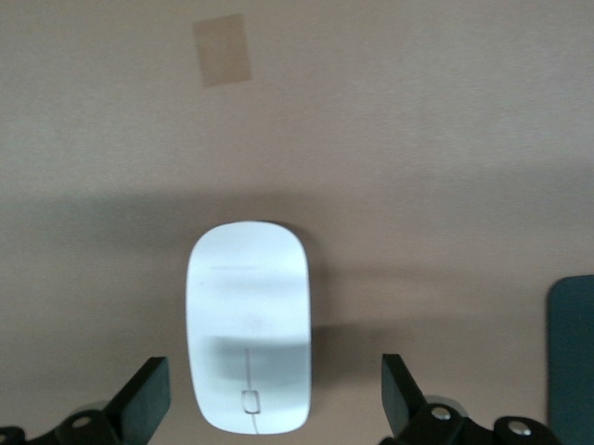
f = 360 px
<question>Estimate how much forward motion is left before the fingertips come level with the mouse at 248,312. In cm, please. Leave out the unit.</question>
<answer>0.6</answer>
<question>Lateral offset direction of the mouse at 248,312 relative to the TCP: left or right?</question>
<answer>left</answer>
